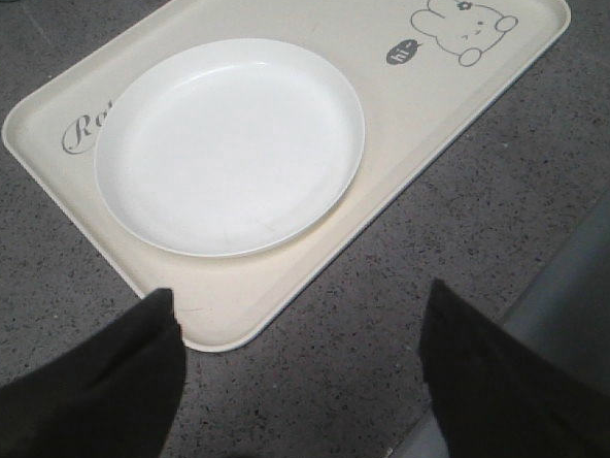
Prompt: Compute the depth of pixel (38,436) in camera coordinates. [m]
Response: 0.063 meters

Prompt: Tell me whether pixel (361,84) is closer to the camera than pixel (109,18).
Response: yes

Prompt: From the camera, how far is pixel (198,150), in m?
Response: 0.364 meters

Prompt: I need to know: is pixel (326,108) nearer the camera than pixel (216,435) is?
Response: no

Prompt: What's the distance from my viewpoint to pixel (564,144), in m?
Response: 0.337 meters

